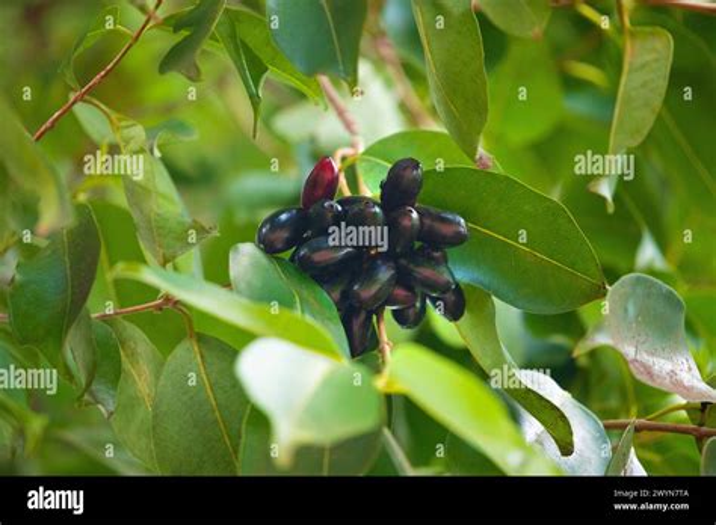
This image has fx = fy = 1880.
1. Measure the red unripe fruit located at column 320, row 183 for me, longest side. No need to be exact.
Approx. 19 mm
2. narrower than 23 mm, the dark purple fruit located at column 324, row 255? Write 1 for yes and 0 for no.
1
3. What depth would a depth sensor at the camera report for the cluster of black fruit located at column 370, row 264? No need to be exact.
Approx. 620 mm
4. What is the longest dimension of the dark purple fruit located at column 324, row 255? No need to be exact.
Approx. 21 mm
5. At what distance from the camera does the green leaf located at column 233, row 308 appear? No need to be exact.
Approx. 508 mm
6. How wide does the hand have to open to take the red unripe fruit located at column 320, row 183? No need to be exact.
Approx. 10 mm
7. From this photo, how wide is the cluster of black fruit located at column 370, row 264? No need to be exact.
Approx. 68 mm
